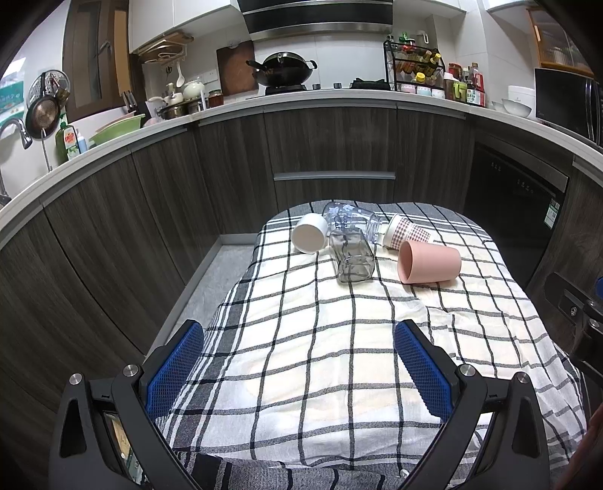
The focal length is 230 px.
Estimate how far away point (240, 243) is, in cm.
136.8
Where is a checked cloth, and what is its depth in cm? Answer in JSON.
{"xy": [340, 339], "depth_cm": 30.4}
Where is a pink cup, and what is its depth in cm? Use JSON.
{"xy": [430, 262], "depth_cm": 33.3}
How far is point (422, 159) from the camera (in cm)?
90.9
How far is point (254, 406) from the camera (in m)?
0.233
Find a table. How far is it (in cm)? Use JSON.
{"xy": [289, 339], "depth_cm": 31.4}
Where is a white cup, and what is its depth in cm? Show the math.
Pixel: (308, 237)
Edges: (308, 253), (310, 213)
Size in the image = √((310 - 308)² + (253 - 213)²) = 40 px
Real size ≈ 8.1 cm
Depth = focal length · real size / size in the image = 230 · 8.1 / 40 = 46.6 cm
